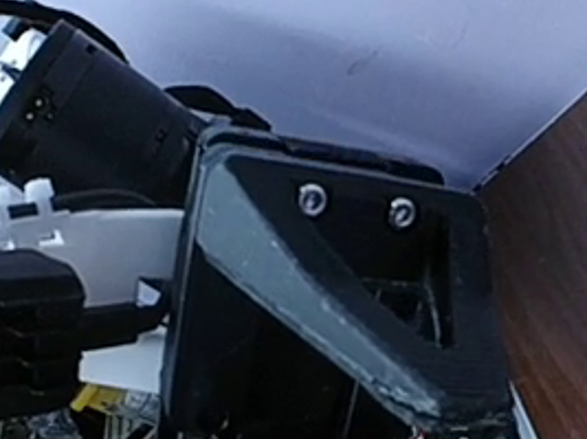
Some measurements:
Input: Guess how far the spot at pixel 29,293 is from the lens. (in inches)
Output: Approximately 6.0 inches.
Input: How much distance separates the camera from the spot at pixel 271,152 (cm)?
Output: The camera is 17.1 centimetres from the spot at pixel 271,152.
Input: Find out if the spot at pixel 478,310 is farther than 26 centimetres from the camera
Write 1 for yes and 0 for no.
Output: 0
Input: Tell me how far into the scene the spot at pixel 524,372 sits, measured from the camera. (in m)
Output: The depth is 0.502 metres.
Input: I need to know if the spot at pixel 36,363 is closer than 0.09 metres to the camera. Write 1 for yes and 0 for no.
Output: 0
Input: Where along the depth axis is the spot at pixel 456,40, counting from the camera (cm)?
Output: I'd say 65.5 centimetres.
